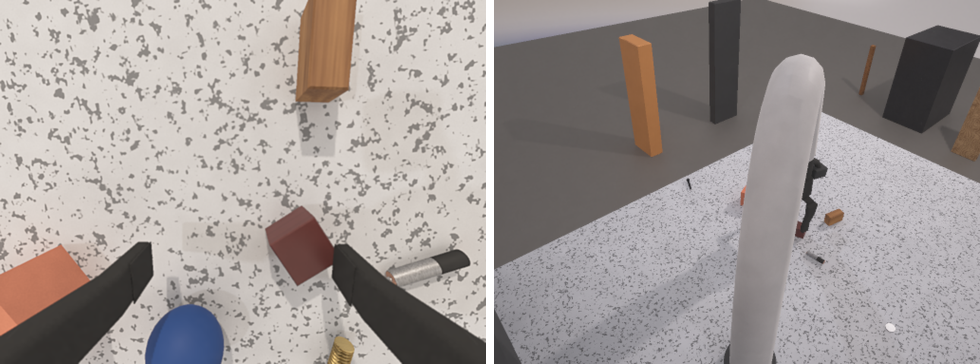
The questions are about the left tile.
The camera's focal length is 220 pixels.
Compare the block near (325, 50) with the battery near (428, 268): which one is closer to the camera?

block

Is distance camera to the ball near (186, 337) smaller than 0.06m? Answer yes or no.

no

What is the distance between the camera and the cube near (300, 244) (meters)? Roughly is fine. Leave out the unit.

0.11

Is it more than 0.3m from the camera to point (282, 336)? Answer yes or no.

no

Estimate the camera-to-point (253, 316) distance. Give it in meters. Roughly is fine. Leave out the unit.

0.15

